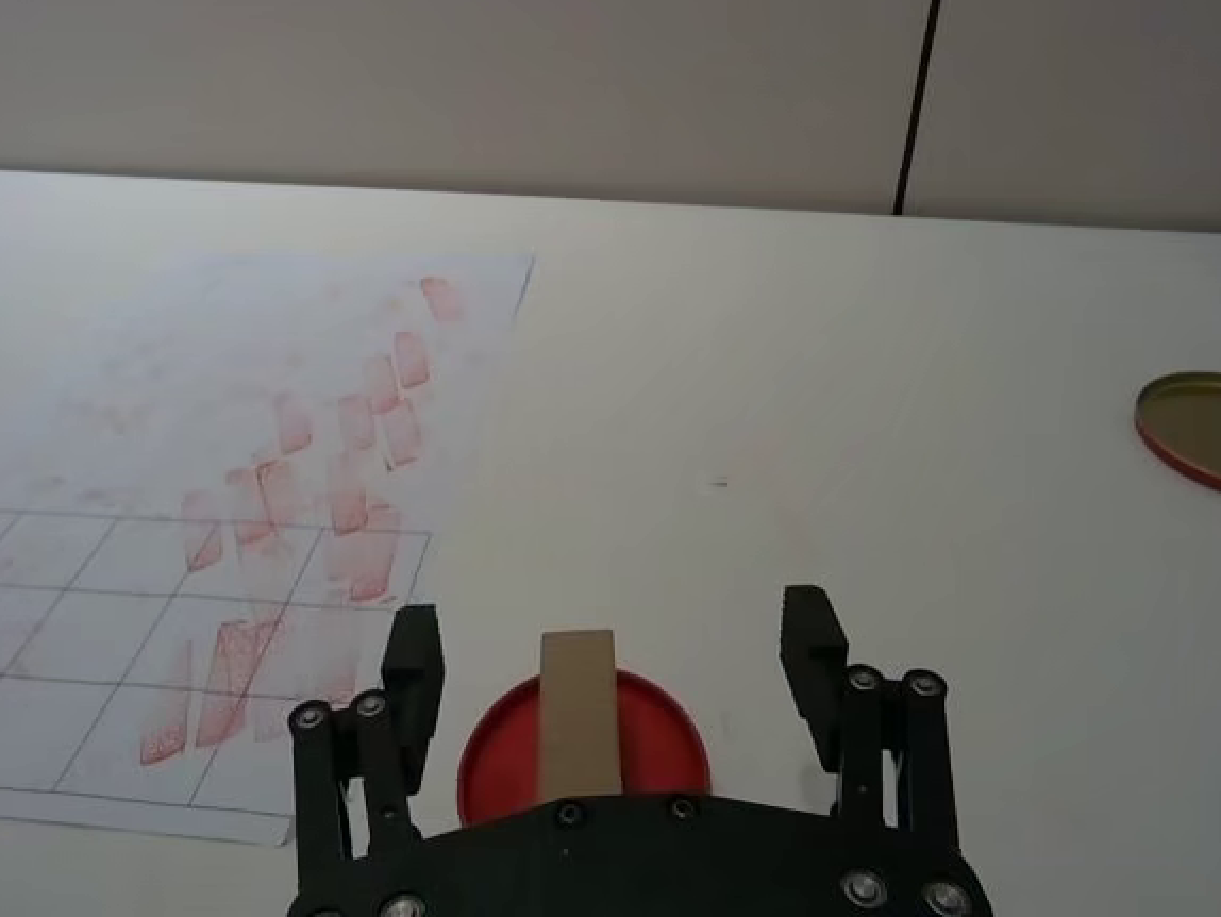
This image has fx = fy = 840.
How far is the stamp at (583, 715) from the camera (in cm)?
20.5
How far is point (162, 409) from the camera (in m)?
0.356
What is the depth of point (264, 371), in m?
0.373
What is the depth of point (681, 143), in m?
0.448
